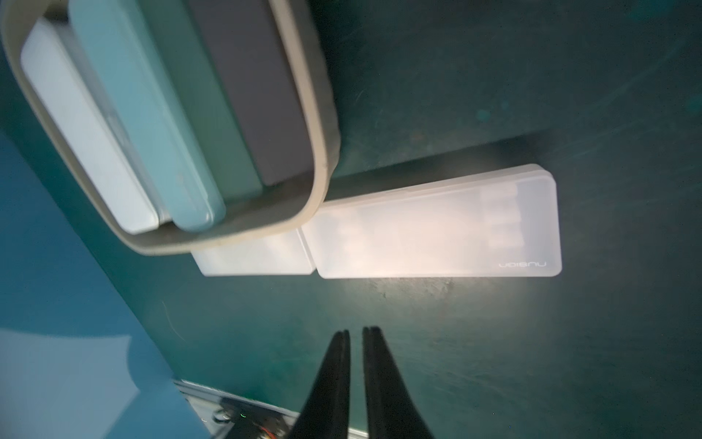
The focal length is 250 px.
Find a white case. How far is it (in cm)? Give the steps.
Pixel: (471, 226)
Edges: (304, 237), (557, 219)
Apparent size = sqrt((557 - 304)^2 + (237 - 219)^2) = 254 px
Real size ≈ 19.2 cm
Depth = focal length * real size / apparent size = 250 * 19.2 / 254 = 18.9 cm
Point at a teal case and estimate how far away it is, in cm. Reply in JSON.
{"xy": [108, 23], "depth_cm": 20.1}
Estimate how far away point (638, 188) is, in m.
0.147
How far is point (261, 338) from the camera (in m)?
0.376
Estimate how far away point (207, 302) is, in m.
0.401
